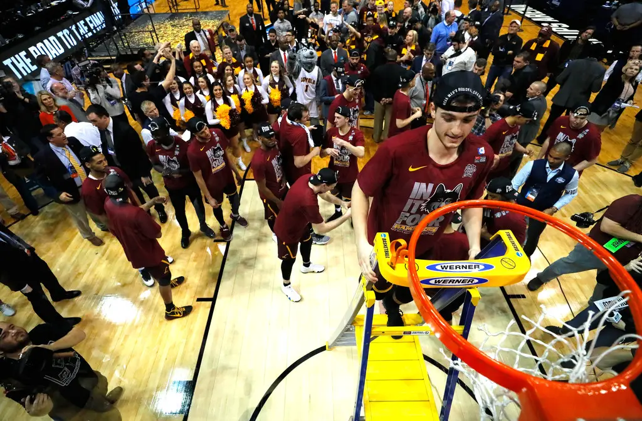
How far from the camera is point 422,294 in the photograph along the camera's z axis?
1.25 metres

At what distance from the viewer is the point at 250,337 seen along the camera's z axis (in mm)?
3939

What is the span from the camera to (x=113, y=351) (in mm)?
3885

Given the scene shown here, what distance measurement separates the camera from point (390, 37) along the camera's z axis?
8383mm

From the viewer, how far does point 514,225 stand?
10.7 feet

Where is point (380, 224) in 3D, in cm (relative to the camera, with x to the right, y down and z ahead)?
(41, 10, 240)

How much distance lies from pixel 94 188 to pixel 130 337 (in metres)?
1.75

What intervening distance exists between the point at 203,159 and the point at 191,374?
7.92 feet

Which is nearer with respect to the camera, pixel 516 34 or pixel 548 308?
pixel 548 308

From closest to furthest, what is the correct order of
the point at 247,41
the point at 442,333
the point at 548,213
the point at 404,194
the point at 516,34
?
1. the point at 442,333
2. the point at 404,194
3. the point at 548,213
4. the point at 516,34
5. the point at 247,41

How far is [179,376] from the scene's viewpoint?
3.64 m

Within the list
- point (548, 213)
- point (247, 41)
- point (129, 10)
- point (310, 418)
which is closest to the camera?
point (310, 418)

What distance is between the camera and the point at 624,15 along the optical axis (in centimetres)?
759

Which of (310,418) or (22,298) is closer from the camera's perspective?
(310,418)

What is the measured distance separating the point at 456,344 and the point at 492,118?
16.4 feet

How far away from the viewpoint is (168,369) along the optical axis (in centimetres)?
371

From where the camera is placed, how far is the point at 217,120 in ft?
18.8

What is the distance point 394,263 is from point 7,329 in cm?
262

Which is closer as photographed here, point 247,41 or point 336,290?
point 336,290

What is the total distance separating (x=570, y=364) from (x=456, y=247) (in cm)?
128

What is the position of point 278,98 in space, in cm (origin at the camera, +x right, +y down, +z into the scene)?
(-81, -210, 654)

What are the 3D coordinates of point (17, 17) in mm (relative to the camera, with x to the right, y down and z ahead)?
(-8588, -5453, 9852)

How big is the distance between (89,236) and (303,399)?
3.91 m
